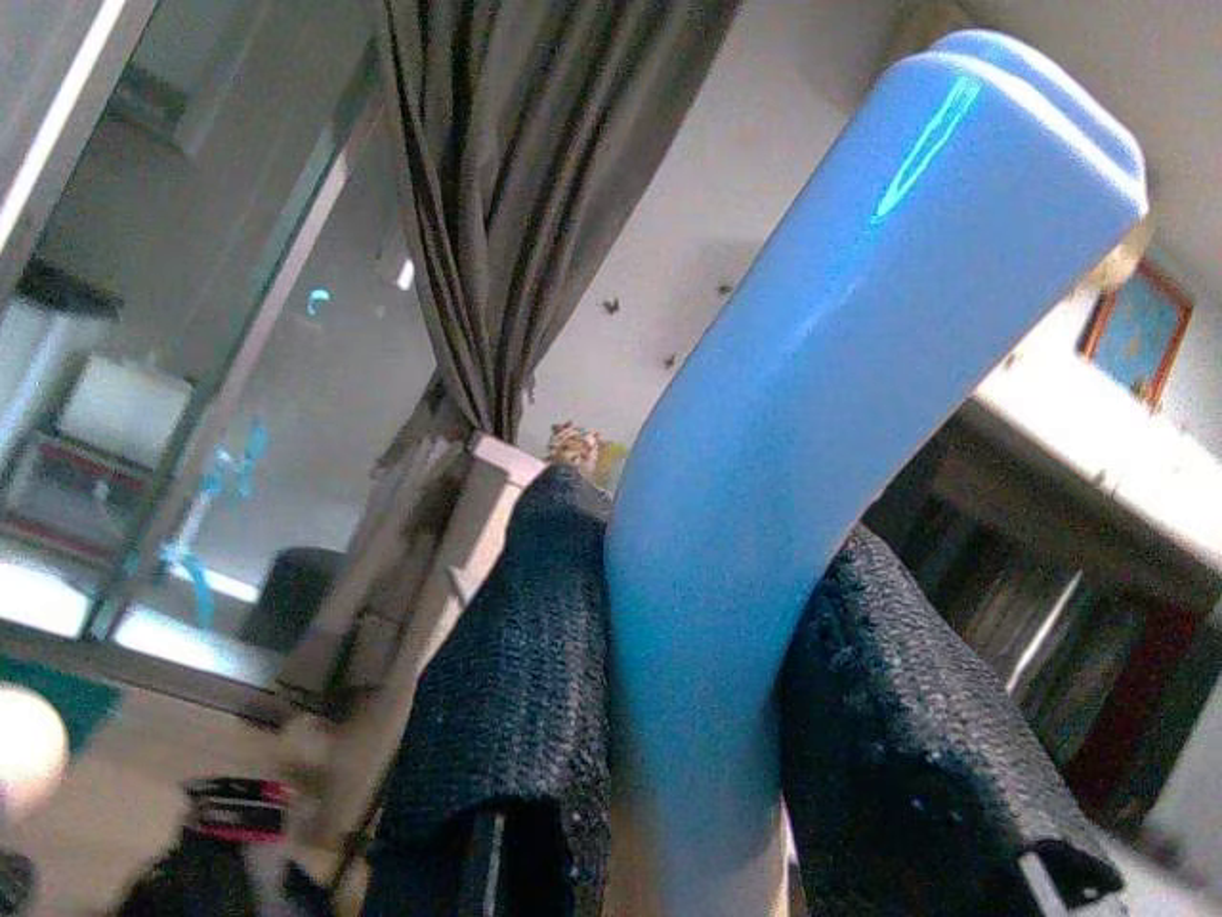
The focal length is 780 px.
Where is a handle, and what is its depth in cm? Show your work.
Position in the image: (802, 440)
Endpoints: (630, 812), (1036, 54)
Size in pixels = √((1036 - 630)² + (812 - 54)²) = 860 px
Real size ≈ 7.9 cm
Depth = focal length × real size / size in pixels = 780 × 7.9 / 860 = 7.2 cm
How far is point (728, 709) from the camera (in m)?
0.073
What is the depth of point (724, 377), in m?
0.069
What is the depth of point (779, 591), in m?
0.070
